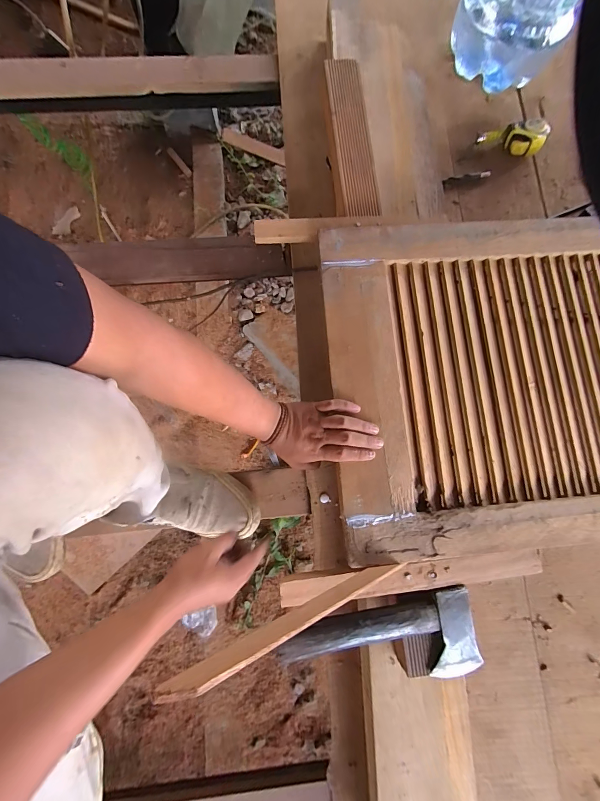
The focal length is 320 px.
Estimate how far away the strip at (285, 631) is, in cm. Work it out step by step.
Edge pixels: (157, 704), (391, 565)
Actual size ≈ 28.0 cm
Size in pixels = √((391 - 157)² + (704 - 565)²) = 272 px
Distance = focal length × actual size / size in pixels = 320 × 28.0 / 272 = 32.9 cm
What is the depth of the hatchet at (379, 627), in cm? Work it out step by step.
Edge pixels: (279, 660), (473, 620)
Actual size ≈ 26.4 cm
Size in pixels = √((473 - 279)² + (660 - 620)²) = 198 px
Distance = focal length × actual size / size in pixels = 320 × 26.4 / 198 = 42.7 cm
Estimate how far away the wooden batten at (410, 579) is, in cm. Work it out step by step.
Edge pixels: (279, 591), (541, 559)
Actual size ≈ 35.8 cm
Size in pixels = √((541 - 279)² + (591 - 559)²) = 264 px
Distance = focal length × actual size / size in pixels = 320 × 35.8 / 264 = 43.4 cm
